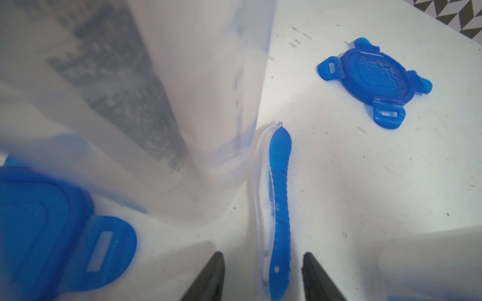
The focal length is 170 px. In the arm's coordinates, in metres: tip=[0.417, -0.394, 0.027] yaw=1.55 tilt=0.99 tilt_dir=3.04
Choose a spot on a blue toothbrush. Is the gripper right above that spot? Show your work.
Blue toothbrush: pixel (280, 195)
Spot straight below the gripper: (254, 257)
Error right in the picture ~ 0.016 m
Error up in the picture ~ 0.033 m
Picture right, in the arm's axes = (cos(yaw), sin(yaw)) = (cos(1.55), sin(1.55)) = (0.021, 1.000)
Picture up, in the arm's axes = (-sin(yaw), cos(yaw)) = (-1.000, 0.021)
Move = error right * picture right + error up * picture up = 0.016 * (0.021, 1.000) + 0.033 * (-1.000, 0.021) = (-0.033, 0.017) m
Goal = tip + move = (0.417, -0.394) + (-0.033, 0.017) = (0.384, -0.377) m
Distance to move = sqrt((-0.033)**2 + 0.017**2) = 0.037 m
Lined up (within 0.02 m)? 0.037 >= 0.02, so no
